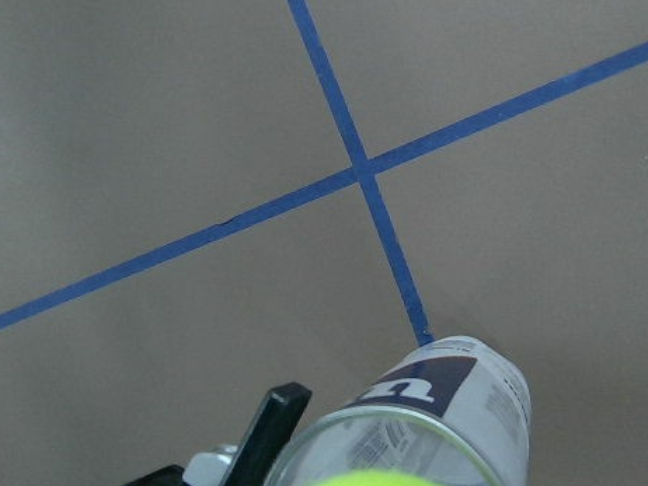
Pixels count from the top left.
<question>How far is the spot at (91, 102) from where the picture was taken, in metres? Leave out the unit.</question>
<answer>0.446</answer>
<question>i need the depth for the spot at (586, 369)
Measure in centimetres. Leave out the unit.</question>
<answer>36.0</answer>
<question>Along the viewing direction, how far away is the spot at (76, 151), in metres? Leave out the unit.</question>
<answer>0.450</answer>
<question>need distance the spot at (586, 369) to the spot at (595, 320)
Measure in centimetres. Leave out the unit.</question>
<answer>2.8</answer>
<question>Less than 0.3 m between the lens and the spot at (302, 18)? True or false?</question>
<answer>false</answer>
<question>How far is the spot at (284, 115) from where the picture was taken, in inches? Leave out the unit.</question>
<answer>16.1</answer>
